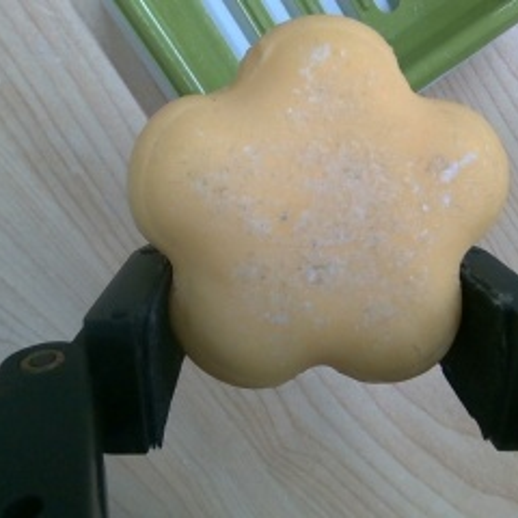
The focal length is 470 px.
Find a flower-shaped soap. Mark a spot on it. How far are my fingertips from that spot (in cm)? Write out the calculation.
Where the fingertips would meet: pixel (316, 286), depth: about 11.2 cm
Flower-shaped soap: pixel (320, 180), depth: about 7.0 cm
Forward = object depth - fingertip depth = 7.0 - 11.2 = -4.2 cm
Right of the fingertips: about -0.3 cm
Down from the fingertips: about -1.8 cm
Straight-line distance = sqrt(forward^2 + right^2 + down^2) = sqrt((-4.2)^2 + (-0.3)^2 + (-1.8)^2) = 4.6 cm
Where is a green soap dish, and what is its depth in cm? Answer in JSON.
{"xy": [191, 37], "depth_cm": 12.9}
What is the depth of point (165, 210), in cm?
6.9
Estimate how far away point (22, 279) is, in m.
0.15
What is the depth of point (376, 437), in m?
0.19
